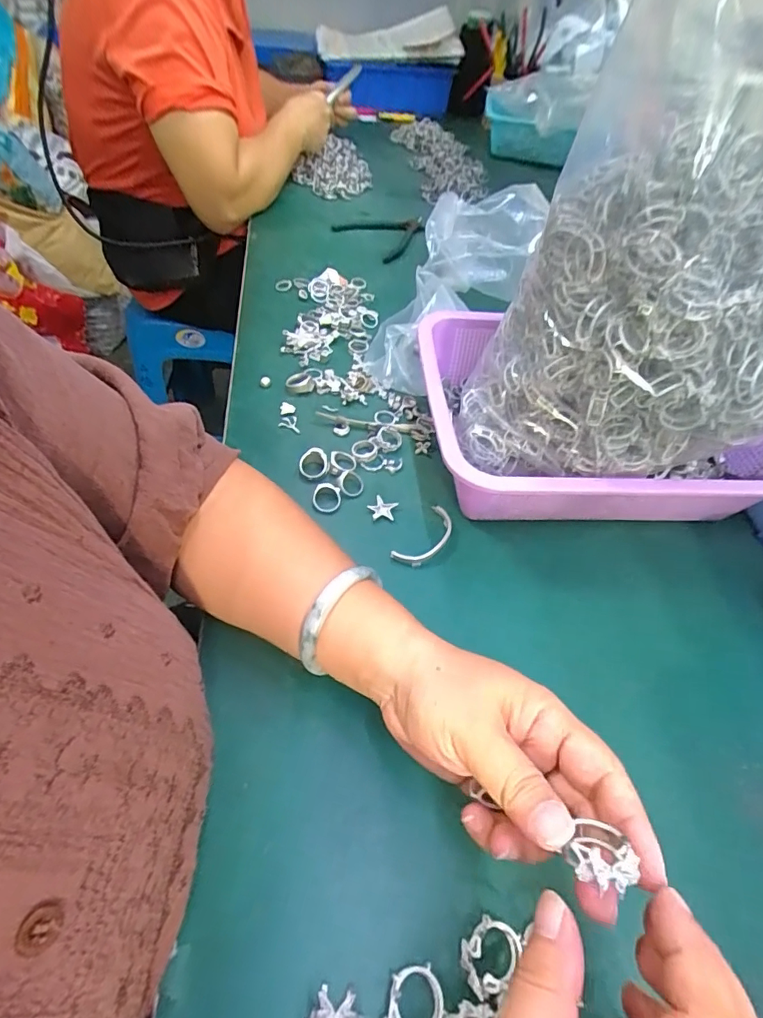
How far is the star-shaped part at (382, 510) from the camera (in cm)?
41.2
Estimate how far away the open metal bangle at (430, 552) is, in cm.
39.0
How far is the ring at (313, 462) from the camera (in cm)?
42.8
